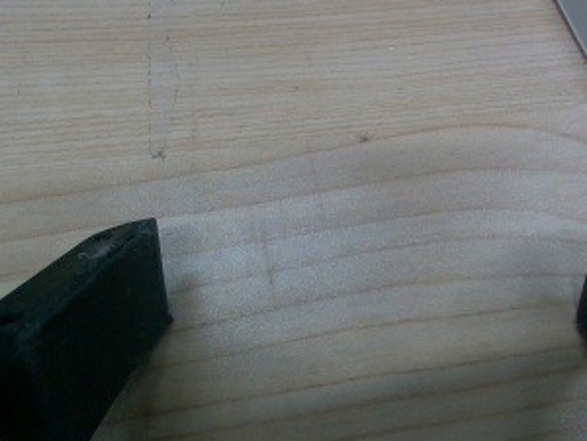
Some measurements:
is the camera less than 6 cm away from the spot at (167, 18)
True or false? False
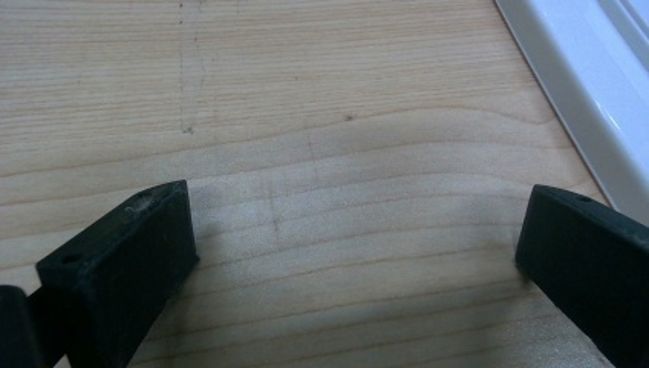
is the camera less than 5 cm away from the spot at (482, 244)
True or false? False
